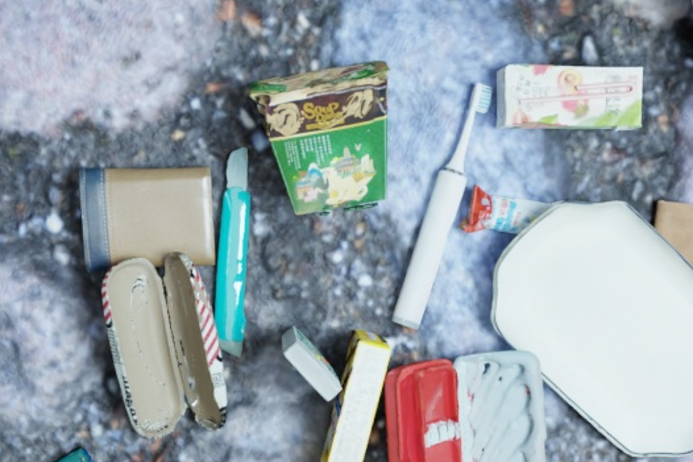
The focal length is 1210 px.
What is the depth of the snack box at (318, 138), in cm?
101.9
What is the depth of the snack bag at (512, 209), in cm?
107.3
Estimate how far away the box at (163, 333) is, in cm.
104.5
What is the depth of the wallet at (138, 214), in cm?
105.3
